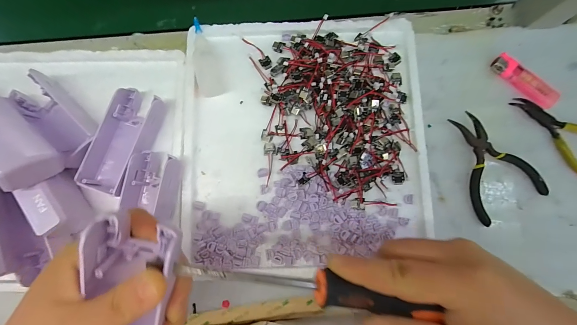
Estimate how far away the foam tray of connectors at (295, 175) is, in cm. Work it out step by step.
Edge pixels: (311, 21), (310, 276)
Real size across the view: about 27.2 cm
Apparent size = sqrt((311 - 310)^2 + (276 - 21)^2) = 255 px
Focal length: about 260 px
Distance = focal length * real size / apparent size = 260 * 27.2 / 255 = 27.7 cm
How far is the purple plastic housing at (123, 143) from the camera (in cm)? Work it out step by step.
Edge pixels: (154, 95), (107, 193)
Real size across the view: about 11.1 cm
Apparent size = sqrt((154 - 107)^2 + (193 - 95)^2) = 109 px
Distance = focal length * real size / apparent size = 260 * 11.1 / 109 = 26.5 cm
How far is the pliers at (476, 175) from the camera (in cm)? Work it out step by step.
Edge pixels: (447, 119), (548, 194)
Real size across the view: about 13.7 cm
Apparent size = sqrt((548 - 447)^2 + (194 - 119)^2) = 126 px
Distance = focal length * real size / apparent size = 260 * 13.7 / 126 = 28.3 cm
